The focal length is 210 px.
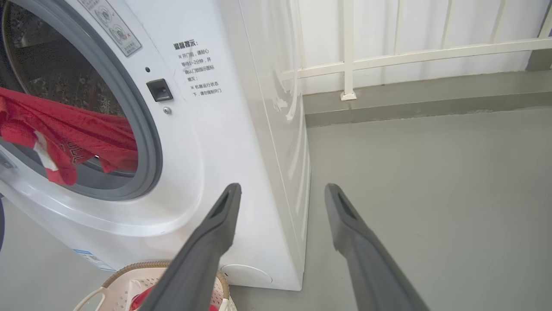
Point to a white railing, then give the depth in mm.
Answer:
(345,64), 914 mm

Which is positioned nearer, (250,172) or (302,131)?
(250,172)

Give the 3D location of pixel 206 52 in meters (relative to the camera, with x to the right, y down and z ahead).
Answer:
(-0.058, -0.087, 0.178)

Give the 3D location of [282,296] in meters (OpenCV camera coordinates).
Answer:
(0.016, 0.311, 0.458)

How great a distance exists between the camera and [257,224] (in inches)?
12.32

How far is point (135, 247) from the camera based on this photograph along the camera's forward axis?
1.424ft

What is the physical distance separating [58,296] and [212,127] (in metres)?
0.792

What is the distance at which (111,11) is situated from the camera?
0.185 meters

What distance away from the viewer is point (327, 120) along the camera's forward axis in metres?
0.956

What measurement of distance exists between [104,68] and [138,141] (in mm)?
93

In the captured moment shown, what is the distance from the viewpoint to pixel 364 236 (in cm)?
6.8

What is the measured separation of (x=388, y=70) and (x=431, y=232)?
0.788 m

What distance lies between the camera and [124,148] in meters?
0.353

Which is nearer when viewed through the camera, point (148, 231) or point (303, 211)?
point (148, 231)

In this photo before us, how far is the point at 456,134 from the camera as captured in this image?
0.775 m

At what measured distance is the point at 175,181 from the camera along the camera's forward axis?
315mm

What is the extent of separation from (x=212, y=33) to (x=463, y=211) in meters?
0.692

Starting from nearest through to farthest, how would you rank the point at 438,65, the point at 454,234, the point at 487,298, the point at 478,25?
the point at 487,298, the point at 454,234, the point at 478,25, the point at 438,65
